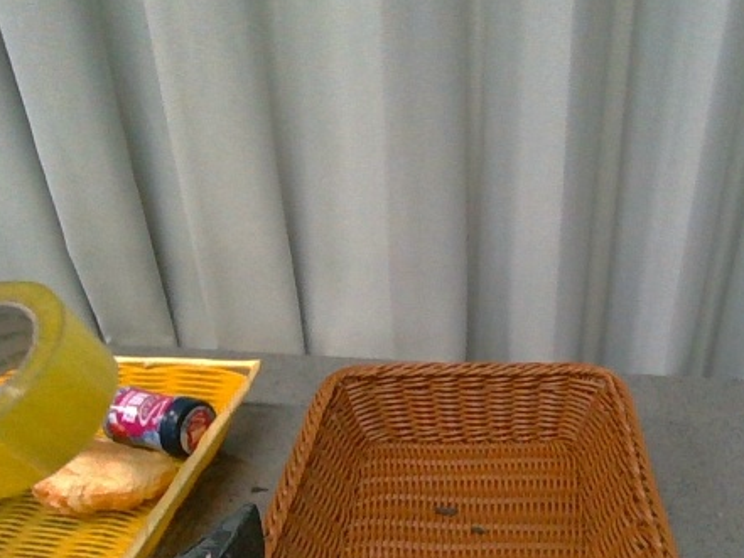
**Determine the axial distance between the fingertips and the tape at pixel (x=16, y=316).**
Roughly 22.3 cm

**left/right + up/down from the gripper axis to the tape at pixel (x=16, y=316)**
23.5 cm left; 7.2 cm down

